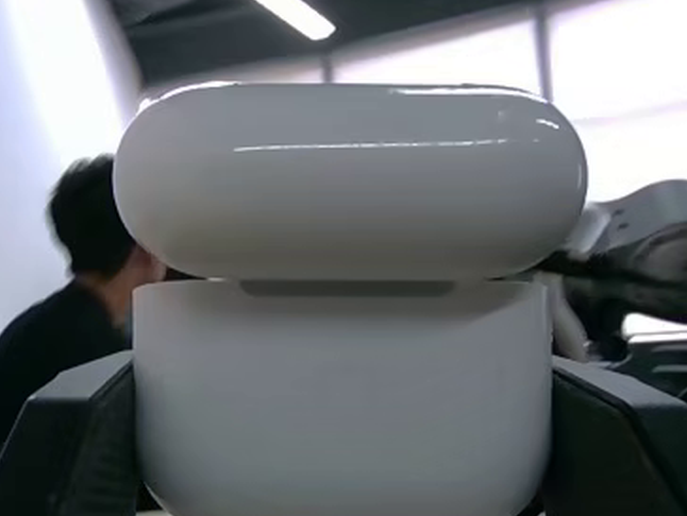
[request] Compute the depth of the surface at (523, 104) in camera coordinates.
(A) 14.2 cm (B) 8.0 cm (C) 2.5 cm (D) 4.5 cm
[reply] B
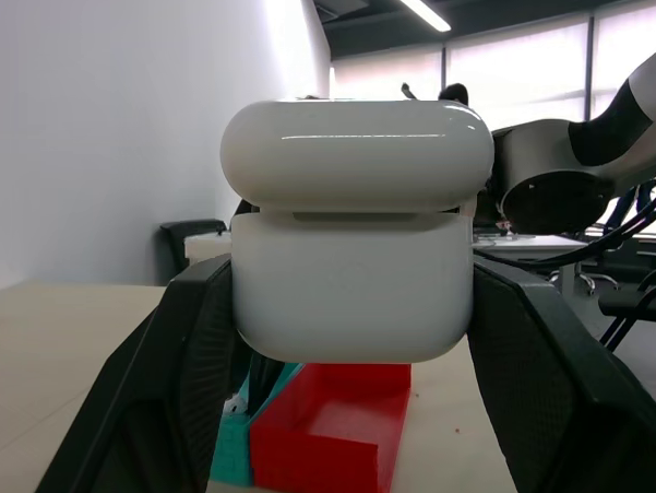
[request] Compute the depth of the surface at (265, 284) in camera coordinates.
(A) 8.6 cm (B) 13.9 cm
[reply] A
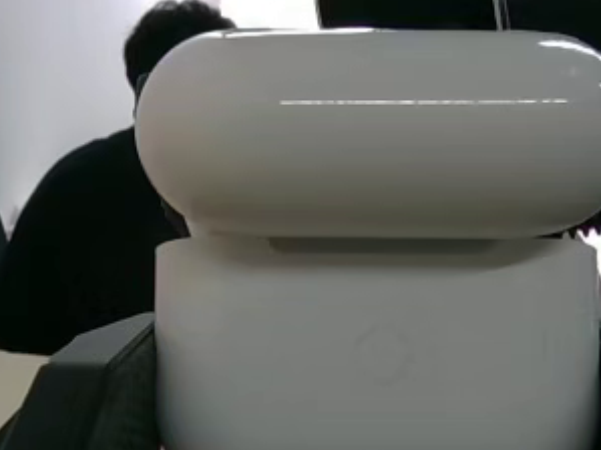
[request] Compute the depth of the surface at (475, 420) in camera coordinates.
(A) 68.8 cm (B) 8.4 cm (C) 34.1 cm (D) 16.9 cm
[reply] B
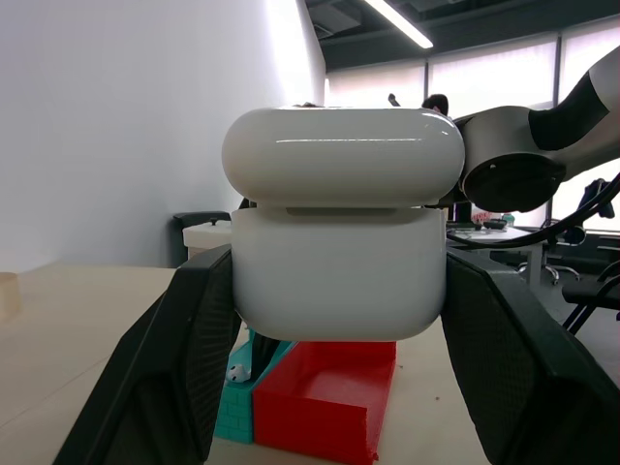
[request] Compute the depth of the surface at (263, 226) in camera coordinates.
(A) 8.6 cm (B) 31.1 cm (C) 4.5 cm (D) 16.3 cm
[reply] A
